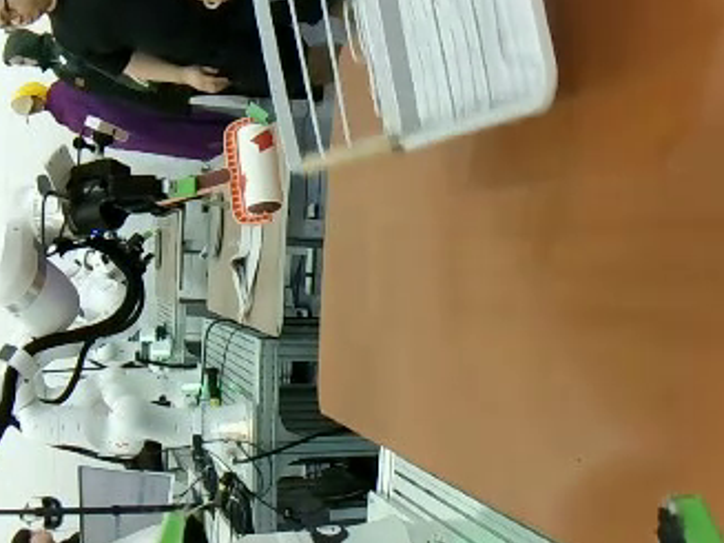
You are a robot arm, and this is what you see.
Distance of the spot at pixel (193, 386) from the lens (m)? No need to be exact. Leave out the unit. 2.6
depth of the spot at pixel (474, 151)
I need it in m. No need to be exact. Leave out the unit. 0.8
Kindly provide the distance between the spot at pixel (5, 329) and the spot at pixel (173, 462). I need it in m. No need to be exact. Leave out the unit. 1.4
